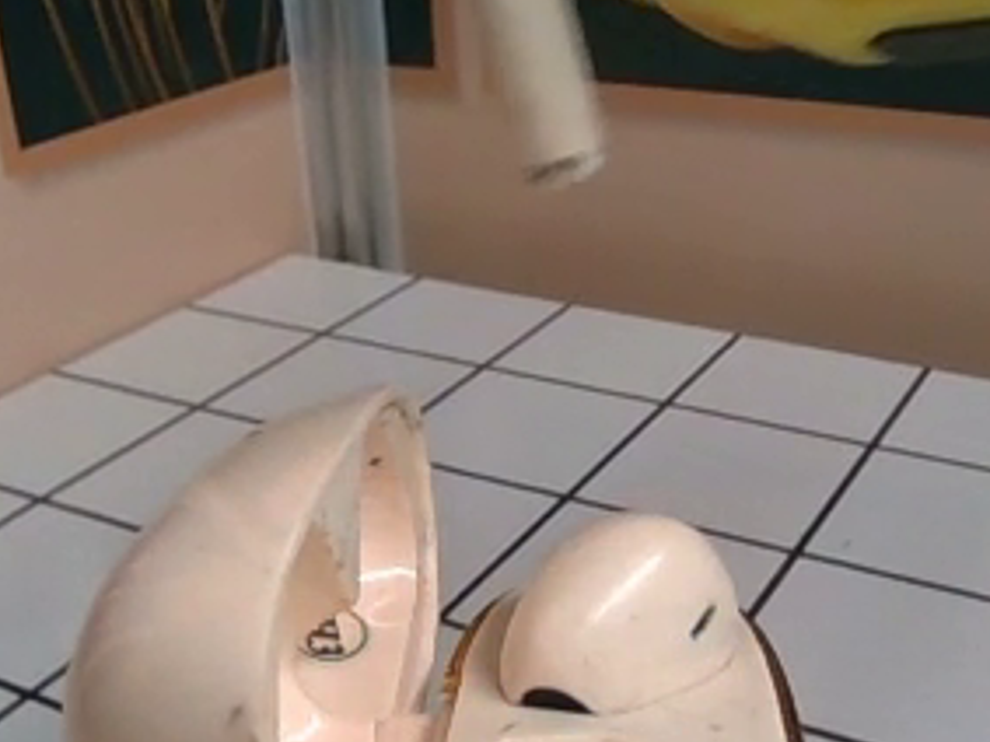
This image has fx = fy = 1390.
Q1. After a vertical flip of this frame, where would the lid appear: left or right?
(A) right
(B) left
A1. B

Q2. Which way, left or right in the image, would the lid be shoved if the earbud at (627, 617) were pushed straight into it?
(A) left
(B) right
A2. A

